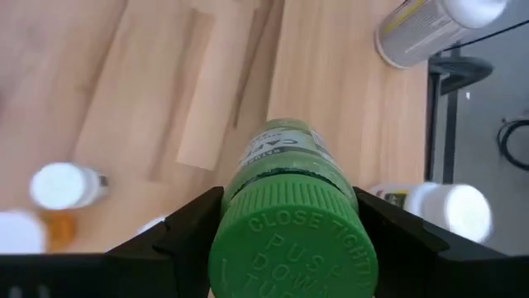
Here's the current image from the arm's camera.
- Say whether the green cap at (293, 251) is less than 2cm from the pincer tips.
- no
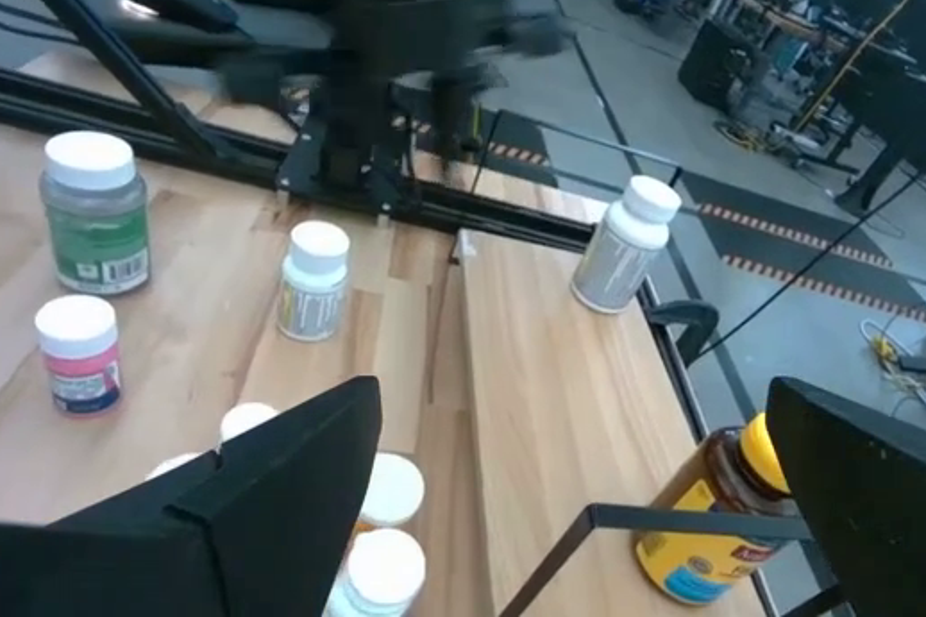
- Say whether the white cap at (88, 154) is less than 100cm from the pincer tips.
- yes
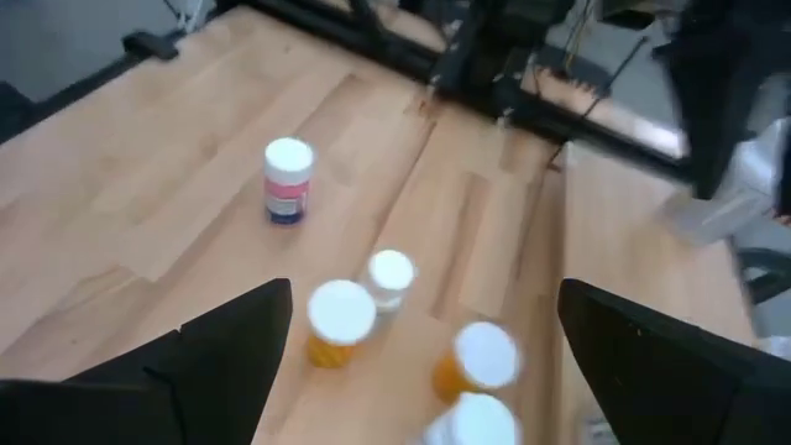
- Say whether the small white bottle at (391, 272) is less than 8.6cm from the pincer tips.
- no
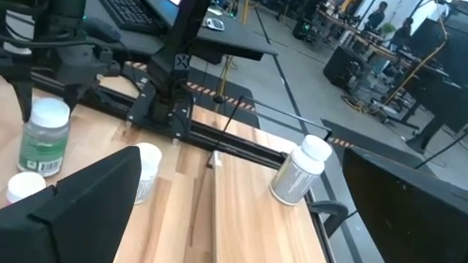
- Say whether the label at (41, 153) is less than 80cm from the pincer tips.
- yes
